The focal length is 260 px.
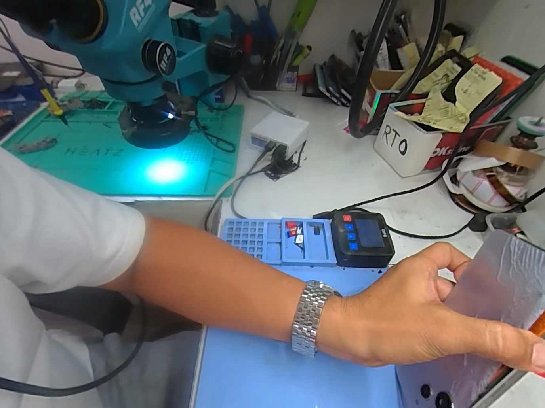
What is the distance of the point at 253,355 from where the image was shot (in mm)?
271

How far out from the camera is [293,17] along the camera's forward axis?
65.2 cm

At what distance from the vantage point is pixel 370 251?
324 millimetres

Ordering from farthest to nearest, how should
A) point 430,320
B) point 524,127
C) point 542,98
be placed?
point 542,98, point 524,127, point 430,320

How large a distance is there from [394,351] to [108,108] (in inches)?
28.15

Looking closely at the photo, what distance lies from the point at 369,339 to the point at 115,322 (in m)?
0.40

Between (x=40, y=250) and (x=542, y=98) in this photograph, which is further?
(x=542, y=98)

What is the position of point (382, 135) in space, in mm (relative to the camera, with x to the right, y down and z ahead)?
(209, -132, 505)

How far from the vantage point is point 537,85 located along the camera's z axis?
408 millimetres

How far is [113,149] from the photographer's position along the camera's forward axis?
0.52m

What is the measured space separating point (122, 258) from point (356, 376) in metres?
0.26

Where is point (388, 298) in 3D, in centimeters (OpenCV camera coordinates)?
(9.2, 7.5, 21.0)

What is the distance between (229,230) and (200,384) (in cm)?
18.2

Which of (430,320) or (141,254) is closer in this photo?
(430,320)

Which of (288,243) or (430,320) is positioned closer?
(430,320)

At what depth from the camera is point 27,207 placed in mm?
194

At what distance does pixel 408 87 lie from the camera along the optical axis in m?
0.48

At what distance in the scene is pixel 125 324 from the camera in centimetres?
42.1

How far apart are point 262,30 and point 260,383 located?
81.3 centimetres

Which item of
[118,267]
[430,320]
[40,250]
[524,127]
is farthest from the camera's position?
[524,127]

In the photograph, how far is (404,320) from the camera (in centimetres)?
19.1

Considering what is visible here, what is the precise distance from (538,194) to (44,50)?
1.12 metres

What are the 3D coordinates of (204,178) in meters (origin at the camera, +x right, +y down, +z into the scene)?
(-0.118, -0.044, 0.461)
